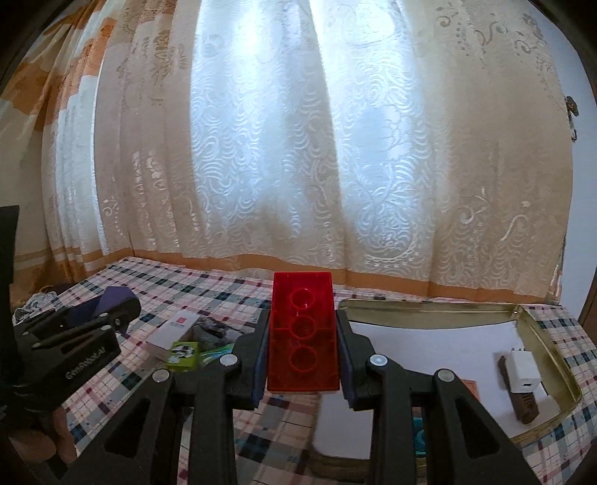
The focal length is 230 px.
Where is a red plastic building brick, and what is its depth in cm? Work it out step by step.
Pixel: (303, 349)
Edges: (269, 332), (335, 332)
Apparent size = 335 − 269 = 66 px
Real size ≈ 3.0 cm
Depth = focal length × real size / apparent size = 230 × 3.0 / 66 = 10.5 cm
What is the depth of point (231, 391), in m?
0.06
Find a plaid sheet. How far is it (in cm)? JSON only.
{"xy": [272, 437], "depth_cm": 15.2}
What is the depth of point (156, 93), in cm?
32.9
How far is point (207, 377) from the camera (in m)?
0.06
